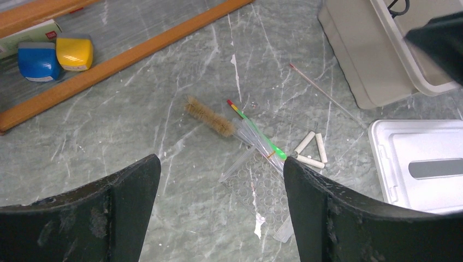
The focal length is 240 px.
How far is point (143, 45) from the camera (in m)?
0.382
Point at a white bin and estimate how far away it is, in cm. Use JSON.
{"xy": [390, 70], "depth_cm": 38.8}
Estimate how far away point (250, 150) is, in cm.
40.2
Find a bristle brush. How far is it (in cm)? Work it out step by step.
Pixel: (196, 108)
Opposite edges: (187, 102), (233, 133)
Size in pixels = √((233 - 187)² + (133 - 102)²) = 55 px
Actual size ≈ 8.9 cm
Distance from the camera = focal length · actual size / size in pixels = 240 · 8.9 / 55 = 38.8 cm
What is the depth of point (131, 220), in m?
0.107
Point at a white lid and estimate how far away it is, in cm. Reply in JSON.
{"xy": [417, 146], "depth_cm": 48.3}
